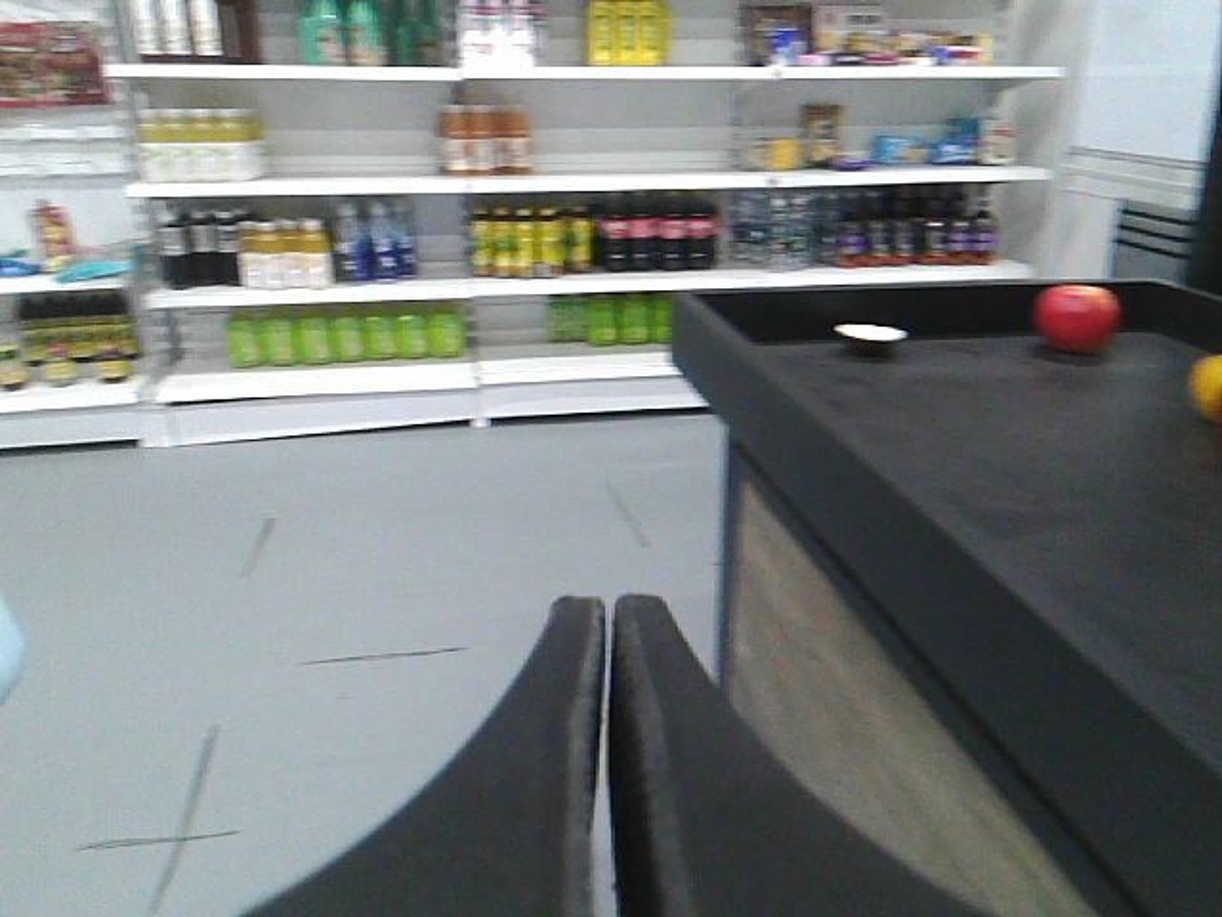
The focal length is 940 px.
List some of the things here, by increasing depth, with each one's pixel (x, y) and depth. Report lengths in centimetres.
1. yellow fruit: [1205, 377]; 100.5 cm
2. red apple: [1070, 318]; 122.3 cm
3. white shelf: [132, 71]; 244.8 cm
4. green bottle: [321, 27]; 247.6 cm
5. green bottle: [365, 29]; 250.5 cm
6. light blue object: [88, 268]; 257.9 cm
7. white shelf: [195, 379]; 278.0 cm
8. green can: [243, 335]; 280.6 cm
9. green can: [312, 325]; 282.9 cm
10. green can: [348, 344]; 288.2 cm
11. green can: [411, 325]; 290.4 cm
12. green can: [445, 329]; 293.3 cm
13. green can: [602, 329]; 306.4 cm

